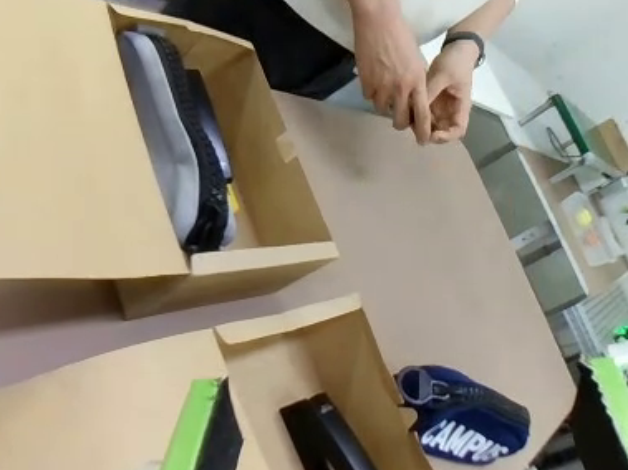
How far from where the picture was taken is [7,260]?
0.27 m

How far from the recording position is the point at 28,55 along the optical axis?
34.2 centimetres

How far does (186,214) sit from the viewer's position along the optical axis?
0.43m

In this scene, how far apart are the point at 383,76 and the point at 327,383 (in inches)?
13.51

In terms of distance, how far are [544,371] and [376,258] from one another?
1.508ft

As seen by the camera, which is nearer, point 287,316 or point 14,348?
point 14,348

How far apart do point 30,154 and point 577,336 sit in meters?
1.97

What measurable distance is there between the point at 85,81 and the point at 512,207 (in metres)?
2.61

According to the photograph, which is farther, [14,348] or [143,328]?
[143,328]

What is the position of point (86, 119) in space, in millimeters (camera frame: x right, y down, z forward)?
(-151, -75, 374)

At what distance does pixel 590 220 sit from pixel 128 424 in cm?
235.3

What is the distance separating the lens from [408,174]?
3.095ft

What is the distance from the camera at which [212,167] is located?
1.496 feet

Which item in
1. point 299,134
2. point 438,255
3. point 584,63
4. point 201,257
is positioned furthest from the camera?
point 584,63

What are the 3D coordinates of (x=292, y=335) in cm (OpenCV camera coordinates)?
(-2.1, 9.6, 57.2)

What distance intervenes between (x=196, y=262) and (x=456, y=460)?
0.45 meters

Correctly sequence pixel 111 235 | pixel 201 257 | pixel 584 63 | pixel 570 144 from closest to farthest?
pixel 111 235
pixel 201 257
pixel 570 144
pixel 584 63

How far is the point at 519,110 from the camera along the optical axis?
6.859 feet

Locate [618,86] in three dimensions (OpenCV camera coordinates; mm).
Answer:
(1761, -871, 3114)

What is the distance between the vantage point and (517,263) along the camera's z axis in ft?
3.70

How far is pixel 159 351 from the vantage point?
35.7cm

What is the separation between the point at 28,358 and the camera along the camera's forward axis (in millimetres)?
375

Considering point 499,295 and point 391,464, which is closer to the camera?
point 391,464
